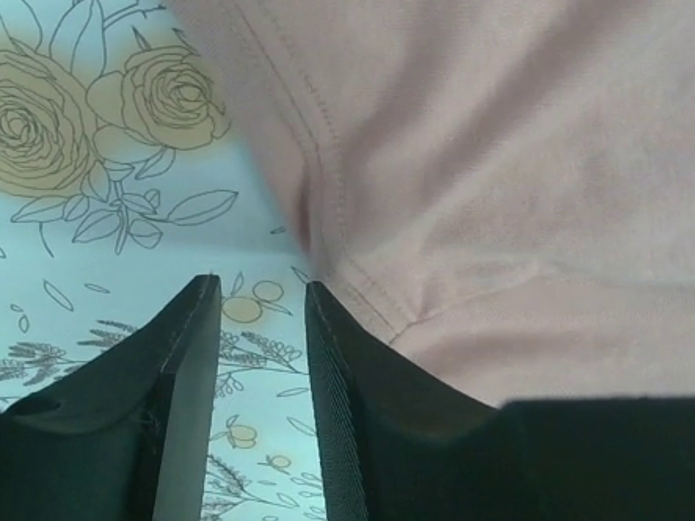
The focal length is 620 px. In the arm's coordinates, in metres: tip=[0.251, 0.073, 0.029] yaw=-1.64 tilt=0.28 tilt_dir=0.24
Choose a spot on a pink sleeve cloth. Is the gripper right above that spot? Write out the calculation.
Pink sleeve cloth: at (490, 49)
Spot straight below the gripper: (264, 246)
Offset right in the image ≈ 0.045 m
Offset up in the image ≈ 0.057 m
Image right, in the arm's axes = (cos(yaw), sin(yaw)) = (cos(-1.64), sin(-1.64)) = (-0.069, -0.998)
Image up, in the arm's axes = (-sin(yaw), cos(yaw)) = (0.998, -0.069)
Move = offset right × image right + offset up × image up = 0.045 × (-0.069, -0.998) + 0.057 × (0.998, -0.069) = (0.054, -0.049) m
Target = tip + move = (0.251, 0.073) + (0.054, -0.049) = (0.305, 0.024) m
Distance to move = √(0.054² + (-0.049)²) = 0.073 m
Lined up (within 0.02 m)? 0.073 ≥ 0.02, so no
